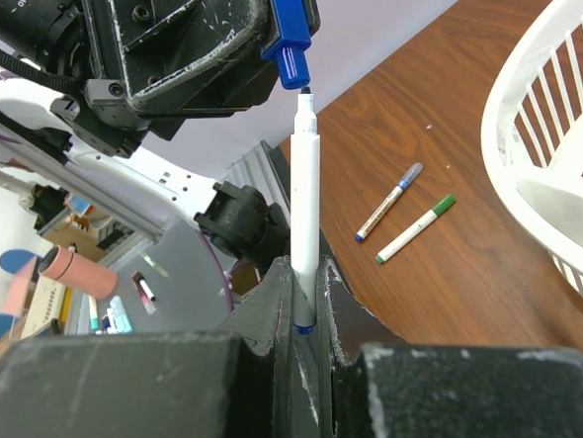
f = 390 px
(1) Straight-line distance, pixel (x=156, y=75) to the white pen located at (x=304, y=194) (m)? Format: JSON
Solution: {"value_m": 0.091}
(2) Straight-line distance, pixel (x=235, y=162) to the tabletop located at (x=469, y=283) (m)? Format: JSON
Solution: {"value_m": 0.551}
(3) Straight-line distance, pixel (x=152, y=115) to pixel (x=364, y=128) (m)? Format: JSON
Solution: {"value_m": 0.521}
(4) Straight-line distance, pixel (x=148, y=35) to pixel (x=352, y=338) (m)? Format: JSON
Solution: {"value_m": 0.139}
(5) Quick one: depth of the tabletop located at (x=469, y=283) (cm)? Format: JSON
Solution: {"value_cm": 41.0}
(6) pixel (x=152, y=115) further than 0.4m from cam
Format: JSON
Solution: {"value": false}
